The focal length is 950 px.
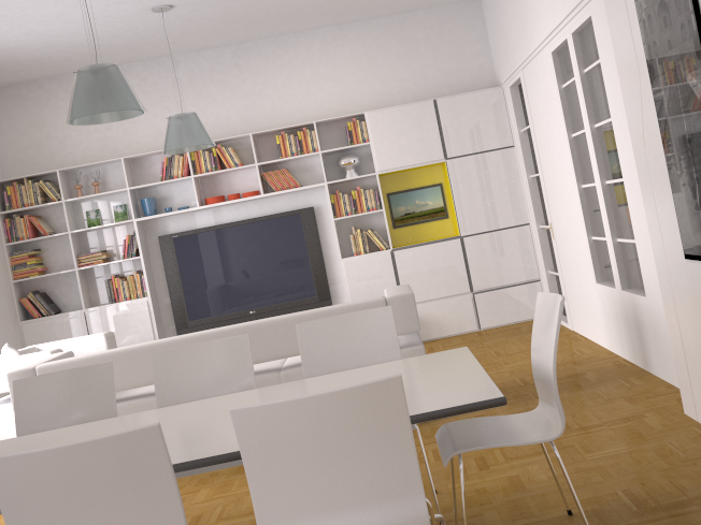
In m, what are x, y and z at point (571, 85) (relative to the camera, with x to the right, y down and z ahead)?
(1.66, -1.33, 7.02)

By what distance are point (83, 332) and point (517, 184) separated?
4734 mm

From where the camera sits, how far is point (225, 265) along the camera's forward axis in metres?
10.2

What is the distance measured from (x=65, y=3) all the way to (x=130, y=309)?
3493 millimetres

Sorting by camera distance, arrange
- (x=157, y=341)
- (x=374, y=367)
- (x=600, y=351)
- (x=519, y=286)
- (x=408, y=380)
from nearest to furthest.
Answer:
1. (x=408, y=380)
2. (x=374, y=367)
3. (x=157, y=341)
4. (x=600, y=351)
5. (x=519, y=286)

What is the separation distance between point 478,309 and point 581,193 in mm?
2844

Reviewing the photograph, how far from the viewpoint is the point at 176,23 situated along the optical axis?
889 centimetres

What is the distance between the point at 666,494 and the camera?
393 cm

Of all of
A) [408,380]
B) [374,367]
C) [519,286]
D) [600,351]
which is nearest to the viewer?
[408,380]

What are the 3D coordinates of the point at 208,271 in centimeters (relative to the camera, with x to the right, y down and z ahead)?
(-149, 9, 1020)

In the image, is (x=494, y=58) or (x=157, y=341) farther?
(x=494, y=58)

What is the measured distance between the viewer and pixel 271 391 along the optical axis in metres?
4.10

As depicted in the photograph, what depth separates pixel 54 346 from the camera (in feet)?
27.9

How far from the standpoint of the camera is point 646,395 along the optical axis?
567 cm

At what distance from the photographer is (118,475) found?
265 centimetres

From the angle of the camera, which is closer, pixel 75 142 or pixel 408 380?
pixel 408 380

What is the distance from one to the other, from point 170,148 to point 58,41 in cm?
170

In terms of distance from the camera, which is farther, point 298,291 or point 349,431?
point 298,291

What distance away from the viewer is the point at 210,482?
583cm

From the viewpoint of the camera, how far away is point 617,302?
22.2 feet

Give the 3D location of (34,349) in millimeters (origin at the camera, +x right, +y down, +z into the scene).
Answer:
(-2709, 742, 8493)

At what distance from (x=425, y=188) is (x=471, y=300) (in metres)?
1.30

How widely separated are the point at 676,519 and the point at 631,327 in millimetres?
3016
